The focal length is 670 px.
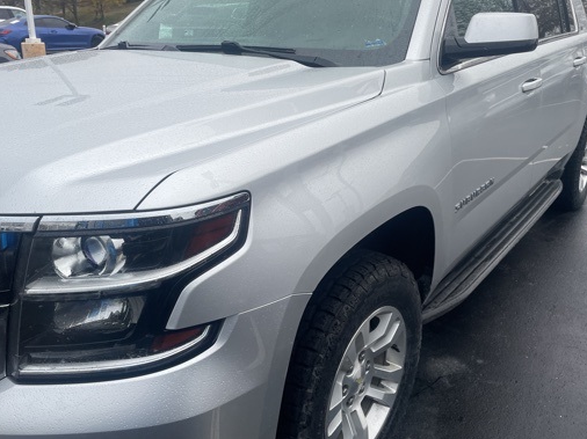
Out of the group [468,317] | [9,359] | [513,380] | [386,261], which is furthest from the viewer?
[468,317]

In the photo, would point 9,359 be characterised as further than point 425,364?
No

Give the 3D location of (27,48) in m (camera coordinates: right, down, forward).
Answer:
(-4.89, -3.15, 12.39)

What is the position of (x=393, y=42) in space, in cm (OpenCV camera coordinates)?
(38, -67, 253)

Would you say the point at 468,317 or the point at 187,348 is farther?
the point at 468,317

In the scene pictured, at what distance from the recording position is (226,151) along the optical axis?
1.66 m

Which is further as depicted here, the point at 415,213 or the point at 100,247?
the point at 415,213

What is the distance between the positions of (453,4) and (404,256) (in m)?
1.06

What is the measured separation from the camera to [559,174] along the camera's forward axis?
15.3 feet

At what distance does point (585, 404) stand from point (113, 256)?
220 centimetres

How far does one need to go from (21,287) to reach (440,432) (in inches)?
71.2

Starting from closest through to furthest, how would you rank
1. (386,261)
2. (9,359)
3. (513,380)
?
1. (9,359)
2. (386,261)
3. (513,380)

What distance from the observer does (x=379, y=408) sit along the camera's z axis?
7.78 ft

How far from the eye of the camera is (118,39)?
3379mm

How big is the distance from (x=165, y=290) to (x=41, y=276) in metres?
0.26

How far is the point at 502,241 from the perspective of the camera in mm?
3387

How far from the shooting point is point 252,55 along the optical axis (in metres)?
2.73

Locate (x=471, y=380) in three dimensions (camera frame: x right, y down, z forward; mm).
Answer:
(792, 717, 3004)

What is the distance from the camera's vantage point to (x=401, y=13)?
2618 millimetres

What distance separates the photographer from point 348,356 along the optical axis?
207 cm

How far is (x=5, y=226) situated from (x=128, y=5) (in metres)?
60.3

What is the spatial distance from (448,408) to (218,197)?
1728 mm

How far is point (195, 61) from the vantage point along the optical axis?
263 centimetres
